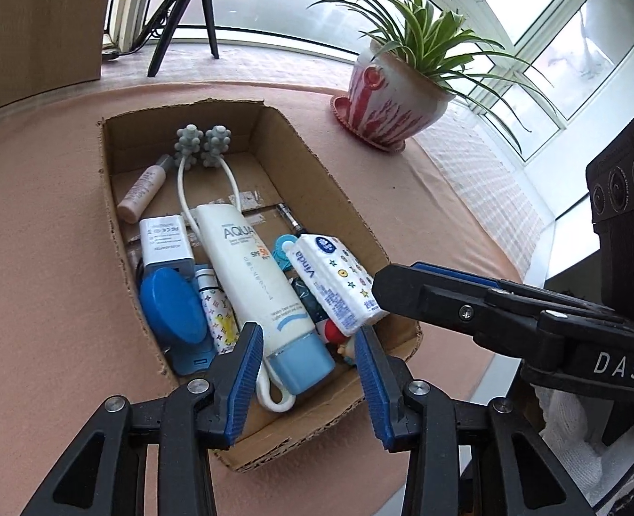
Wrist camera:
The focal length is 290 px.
In camera coordinates, pixel (514, 167) has a depth of 107 cm.
Measured from the camera, the closer of pixel (473, 235) and pixel (358, 106) is pixel (358, 106).
The real-world distance between pixel (358, 106) and pixel (412, 339) is approximately 35 cm.
Between pixel (287, 74) and pixel (523, 93), the one more in the foreground is pixel (287, 74).
The depth of pixel (412, 339) is 20 cm.
Pixel (143, 408) has a depth from the camera of 7 cm.
